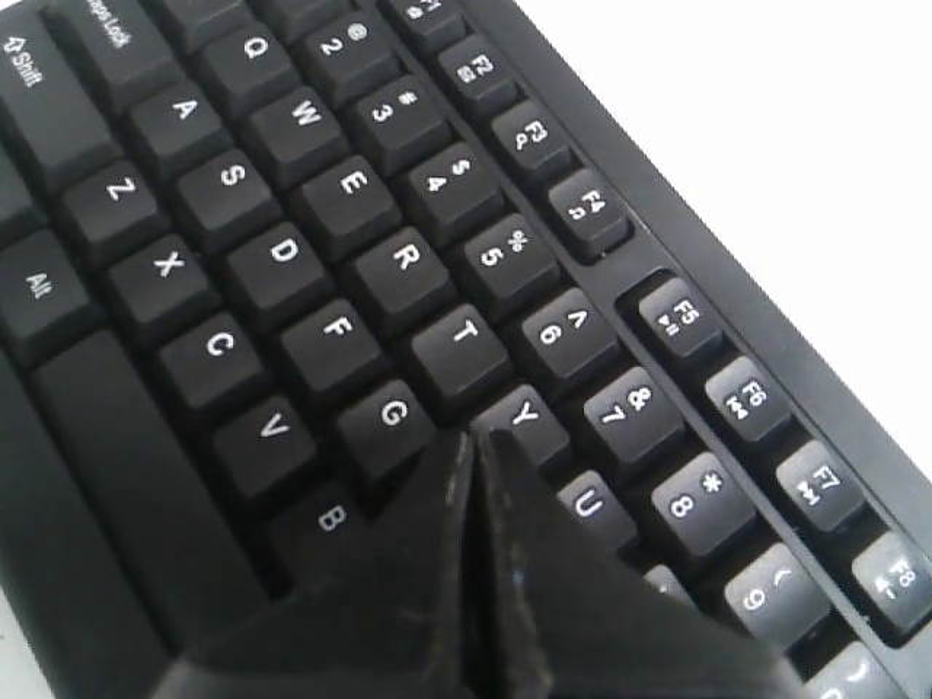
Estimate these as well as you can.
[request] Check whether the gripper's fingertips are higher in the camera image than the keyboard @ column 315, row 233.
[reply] No.
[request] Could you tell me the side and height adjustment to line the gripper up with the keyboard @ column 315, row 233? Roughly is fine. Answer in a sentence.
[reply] I'd say 3 cm left and 4 cm up.
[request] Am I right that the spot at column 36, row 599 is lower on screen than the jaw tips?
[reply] Yes.
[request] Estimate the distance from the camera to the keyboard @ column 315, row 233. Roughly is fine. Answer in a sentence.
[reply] I'd estimate 14 cm.
